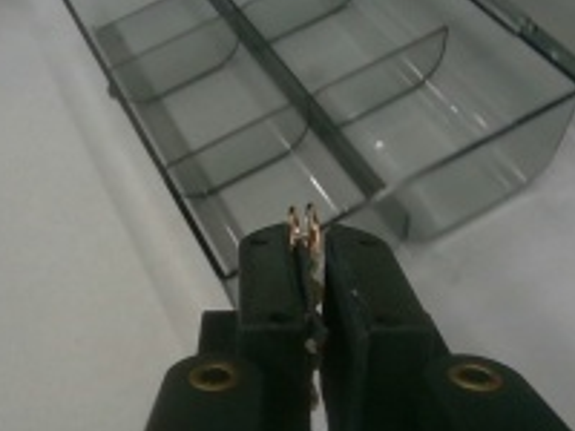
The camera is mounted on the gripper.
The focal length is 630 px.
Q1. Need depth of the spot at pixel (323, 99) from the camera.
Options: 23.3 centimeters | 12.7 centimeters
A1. 23.3 centimeters

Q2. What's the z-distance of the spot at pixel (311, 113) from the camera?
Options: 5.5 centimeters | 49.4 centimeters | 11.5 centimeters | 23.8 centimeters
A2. 23.8 centimeters

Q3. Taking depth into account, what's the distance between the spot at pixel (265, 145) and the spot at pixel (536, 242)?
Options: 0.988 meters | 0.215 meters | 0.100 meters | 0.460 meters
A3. 0.100 meters

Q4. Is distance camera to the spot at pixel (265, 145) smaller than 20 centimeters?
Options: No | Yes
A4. No

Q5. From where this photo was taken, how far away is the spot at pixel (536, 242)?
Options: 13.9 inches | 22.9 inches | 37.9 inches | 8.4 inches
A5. 8.4 inches

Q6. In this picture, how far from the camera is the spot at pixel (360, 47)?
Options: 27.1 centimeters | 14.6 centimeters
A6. 27.1 centimeters

